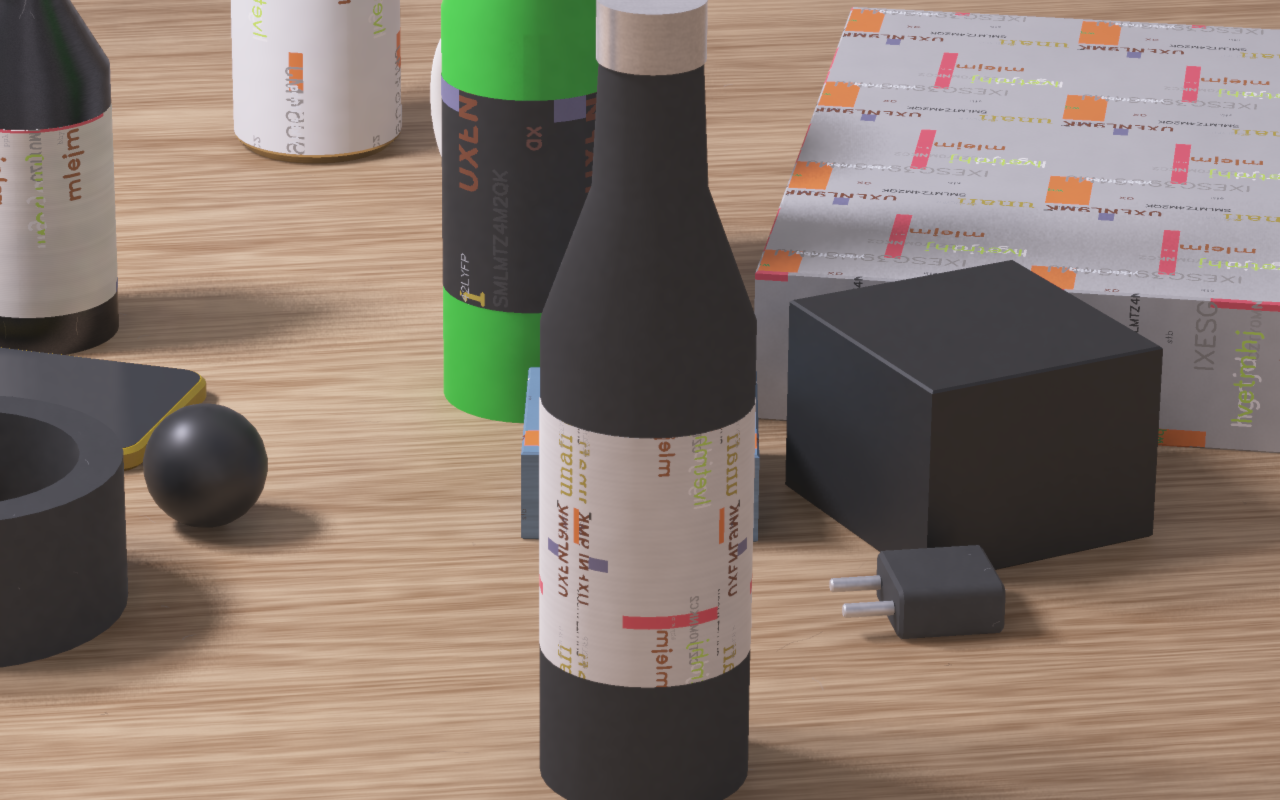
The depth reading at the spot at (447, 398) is 5ft.
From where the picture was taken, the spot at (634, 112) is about 4ft away.
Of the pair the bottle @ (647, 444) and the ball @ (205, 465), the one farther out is the ball.
